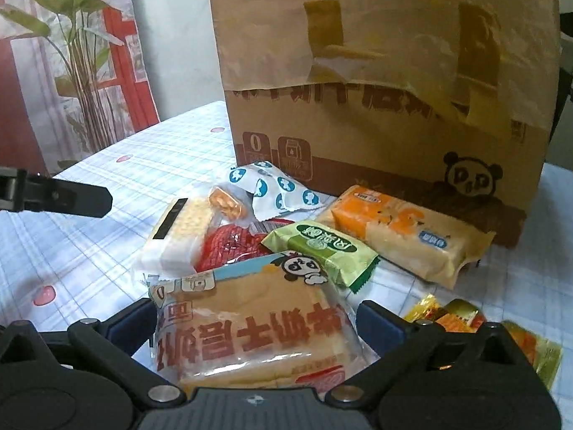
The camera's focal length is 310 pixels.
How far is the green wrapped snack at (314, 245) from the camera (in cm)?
20.3
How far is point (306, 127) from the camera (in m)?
0.25
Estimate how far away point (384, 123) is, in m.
0.21
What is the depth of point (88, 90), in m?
0.65
